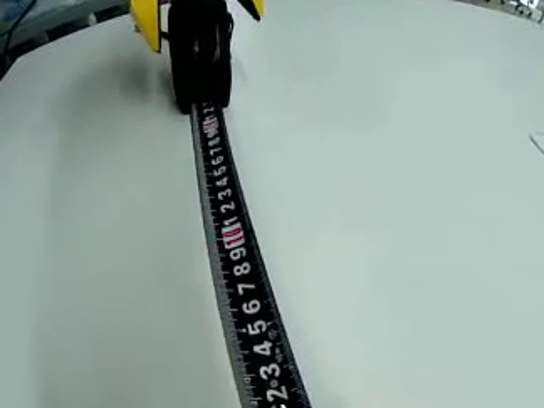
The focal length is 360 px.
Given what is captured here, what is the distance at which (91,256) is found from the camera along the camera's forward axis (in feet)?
0.608

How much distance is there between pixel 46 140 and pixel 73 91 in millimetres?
83

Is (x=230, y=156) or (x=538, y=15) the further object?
(x=538, y=15)

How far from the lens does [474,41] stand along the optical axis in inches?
16.54

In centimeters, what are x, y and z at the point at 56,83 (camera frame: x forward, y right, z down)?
(34.3, -25.2, -15.1)

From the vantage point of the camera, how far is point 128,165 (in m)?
0.233

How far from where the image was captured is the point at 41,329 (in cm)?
15.5

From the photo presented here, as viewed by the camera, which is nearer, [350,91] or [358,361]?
[358,361]

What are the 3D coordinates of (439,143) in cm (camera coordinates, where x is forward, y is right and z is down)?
(24.6, 12.4, -5.0)

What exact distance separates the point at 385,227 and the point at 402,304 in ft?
0.158

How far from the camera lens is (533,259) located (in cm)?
17.7

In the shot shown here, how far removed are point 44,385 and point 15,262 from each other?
0.087 metres

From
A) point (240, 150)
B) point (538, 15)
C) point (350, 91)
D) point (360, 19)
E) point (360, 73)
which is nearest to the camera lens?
point (240, 150)

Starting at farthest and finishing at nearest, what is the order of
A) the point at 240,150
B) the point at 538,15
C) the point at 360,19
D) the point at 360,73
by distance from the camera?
the point at 538,15 > the point at 360,19 > the point at 360,73 > the point at 240,150

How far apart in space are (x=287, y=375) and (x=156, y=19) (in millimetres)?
257

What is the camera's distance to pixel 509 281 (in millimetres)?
168

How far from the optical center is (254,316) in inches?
5.78

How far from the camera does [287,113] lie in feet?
0.872

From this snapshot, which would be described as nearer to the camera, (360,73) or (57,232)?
(57,232)

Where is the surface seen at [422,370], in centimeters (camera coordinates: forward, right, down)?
(13.9, 6.8, 7.5)

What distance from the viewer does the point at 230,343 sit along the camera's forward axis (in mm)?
148

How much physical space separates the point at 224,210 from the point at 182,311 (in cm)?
5.7

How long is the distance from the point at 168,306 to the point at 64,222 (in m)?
0.101
